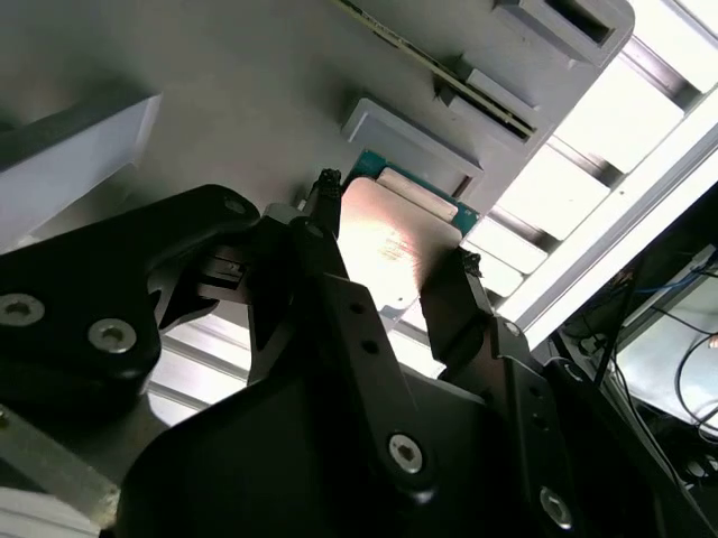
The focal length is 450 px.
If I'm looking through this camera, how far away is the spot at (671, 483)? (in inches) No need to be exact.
3 in
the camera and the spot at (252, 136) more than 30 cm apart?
nope
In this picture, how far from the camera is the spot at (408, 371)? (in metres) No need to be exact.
0.09 m
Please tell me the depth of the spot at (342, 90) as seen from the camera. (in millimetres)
171 mm
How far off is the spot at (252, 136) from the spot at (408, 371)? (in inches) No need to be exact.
5 in
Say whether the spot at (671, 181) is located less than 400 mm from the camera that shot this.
yep
